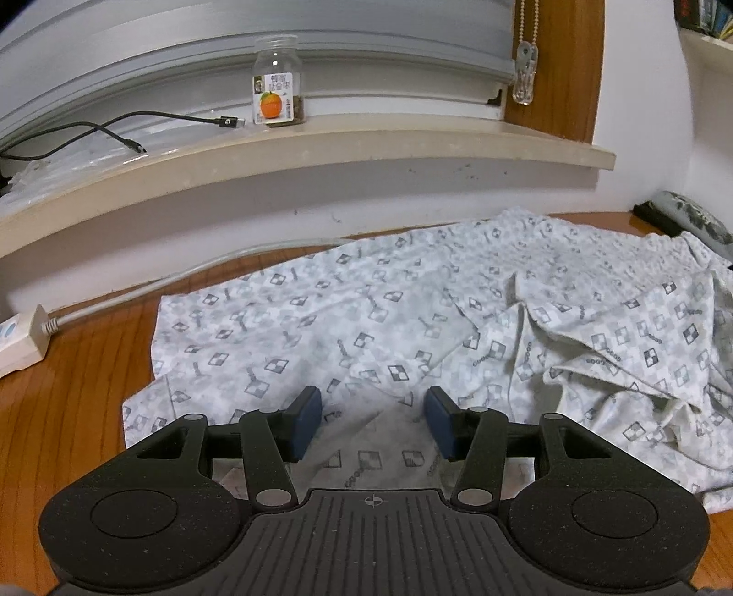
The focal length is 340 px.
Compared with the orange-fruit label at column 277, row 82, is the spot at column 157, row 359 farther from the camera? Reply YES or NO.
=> NO
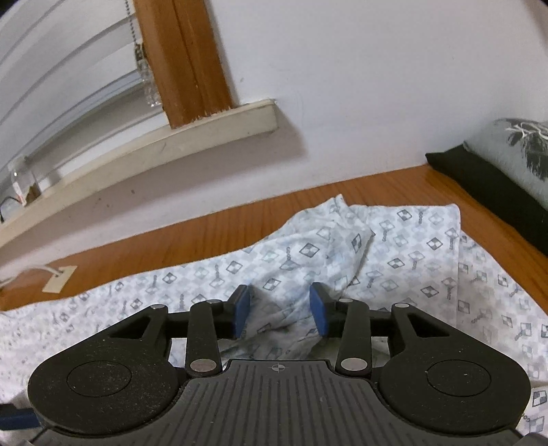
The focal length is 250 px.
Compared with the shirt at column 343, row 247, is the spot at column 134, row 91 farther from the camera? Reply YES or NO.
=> YES
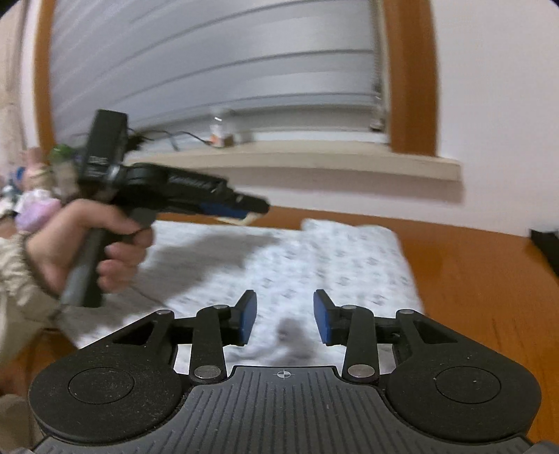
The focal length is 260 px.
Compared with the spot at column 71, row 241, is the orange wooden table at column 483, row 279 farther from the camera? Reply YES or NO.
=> YES
